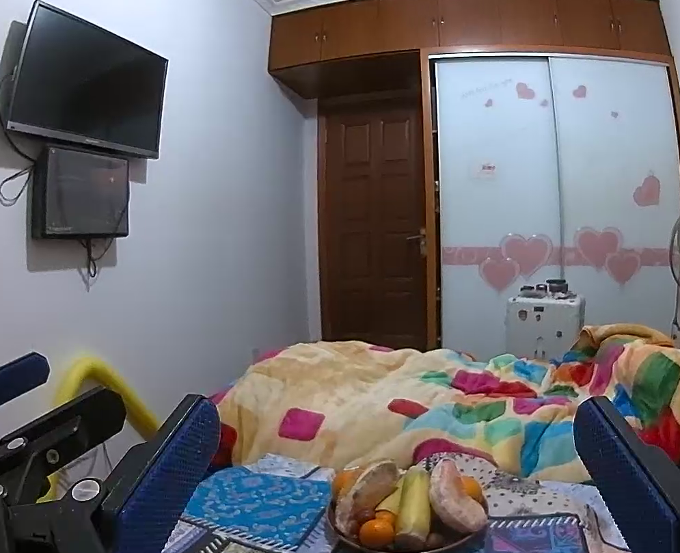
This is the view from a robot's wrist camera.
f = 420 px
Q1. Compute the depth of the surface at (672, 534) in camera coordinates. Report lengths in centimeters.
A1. 5.3 cm

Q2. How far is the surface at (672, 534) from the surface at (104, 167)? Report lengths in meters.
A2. 1.598 m

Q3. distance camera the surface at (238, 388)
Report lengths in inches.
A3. 39.5 in

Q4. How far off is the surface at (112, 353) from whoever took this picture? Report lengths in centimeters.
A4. 142.1 cm

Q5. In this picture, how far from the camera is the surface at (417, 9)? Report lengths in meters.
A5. 2.182 m

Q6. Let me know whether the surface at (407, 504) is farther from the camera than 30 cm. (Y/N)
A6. Y

